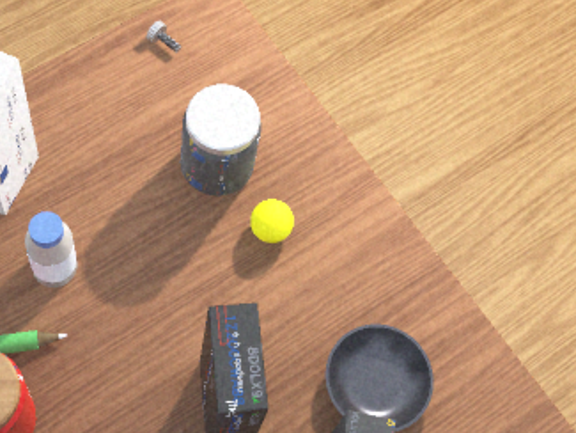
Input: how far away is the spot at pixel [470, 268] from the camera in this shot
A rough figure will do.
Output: 194cm
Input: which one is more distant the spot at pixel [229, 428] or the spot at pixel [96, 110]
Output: the spot at pixel [96, 110]
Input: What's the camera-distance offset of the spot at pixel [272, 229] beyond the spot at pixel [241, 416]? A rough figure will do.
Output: 19cm
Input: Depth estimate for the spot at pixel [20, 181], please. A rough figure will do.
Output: 109cm
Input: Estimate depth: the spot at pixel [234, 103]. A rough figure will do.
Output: 104cm
